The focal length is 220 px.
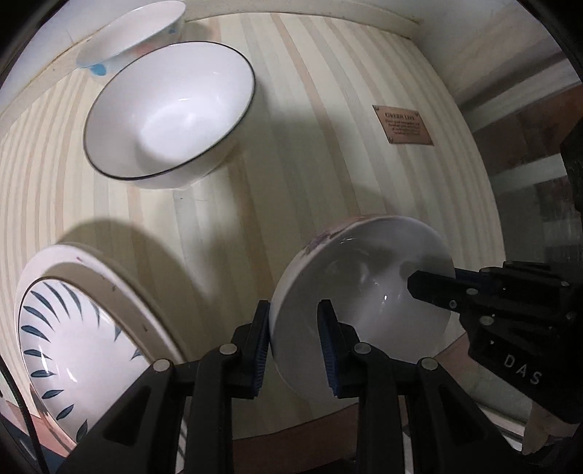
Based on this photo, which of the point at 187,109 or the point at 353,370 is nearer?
the point at 353,370

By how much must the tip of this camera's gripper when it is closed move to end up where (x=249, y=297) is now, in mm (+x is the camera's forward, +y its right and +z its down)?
(28, -30, 4)

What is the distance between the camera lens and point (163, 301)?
5.71 inches

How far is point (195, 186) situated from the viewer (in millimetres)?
156

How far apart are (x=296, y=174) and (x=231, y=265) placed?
8.7cm

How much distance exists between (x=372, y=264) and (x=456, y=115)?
31.4 cm

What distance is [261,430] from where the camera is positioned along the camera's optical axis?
0.485ft

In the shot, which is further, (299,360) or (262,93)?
(262,93)

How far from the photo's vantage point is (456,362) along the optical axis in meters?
0.20

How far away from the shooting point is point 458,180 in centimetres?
21.5

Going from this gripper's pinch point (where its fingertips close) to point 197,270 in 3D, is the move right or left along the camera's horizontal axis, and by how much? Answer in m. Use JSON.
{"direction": "left", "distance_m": 0.068}

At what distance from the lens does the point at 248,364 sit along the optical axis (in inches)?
2.74

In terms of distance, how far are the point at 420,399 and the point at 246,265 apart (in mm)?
137

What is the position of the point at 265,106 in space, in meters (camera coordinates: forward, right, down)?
(0.172, -0.022, -0.124)

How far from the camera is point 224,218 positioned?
0.522ft

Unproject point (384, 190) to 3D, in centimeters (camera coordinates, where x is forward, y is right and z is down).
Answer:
(18.9, 8.7, -5.1)

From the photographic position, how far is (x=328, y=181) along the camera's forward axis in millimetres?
178

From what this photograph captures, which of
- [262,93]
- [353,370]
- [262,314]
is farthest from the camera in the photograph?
[262,93]

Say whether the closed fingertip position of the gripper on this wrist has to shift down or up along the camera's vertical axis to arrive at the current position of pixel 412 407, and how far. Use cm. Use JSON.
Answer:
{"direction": "down", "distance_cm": 1.9}

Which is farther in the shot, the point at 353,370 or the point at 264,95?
the point at 264,95

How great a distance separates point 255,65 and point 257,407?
32.1 cm

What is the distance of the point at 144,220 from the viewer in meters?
0.15

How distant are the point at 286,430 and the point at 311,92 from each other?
12.59 inches

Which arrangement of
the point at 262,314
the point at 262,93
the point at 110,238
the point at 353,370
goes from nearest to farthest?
the point at 353,370 → the point at 262,314 → the point at 110,238 → the point at 262,93

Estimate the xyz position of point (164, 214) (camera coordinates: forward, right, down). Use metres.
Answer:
(0.149, -0.096, -0.023)

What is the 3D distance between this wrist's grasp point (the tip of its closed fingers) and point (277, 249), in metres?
0.05

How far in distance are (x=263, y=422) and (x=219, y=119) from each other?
26.5cm
